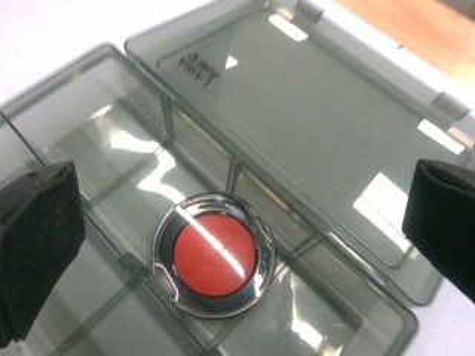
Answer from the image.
From this photo, how wide is the red button? (in cm)
The red button: about 4.1 centimeters.
What depth does the camera see the red button at? (in cm)
Around 16.2 centimeters.
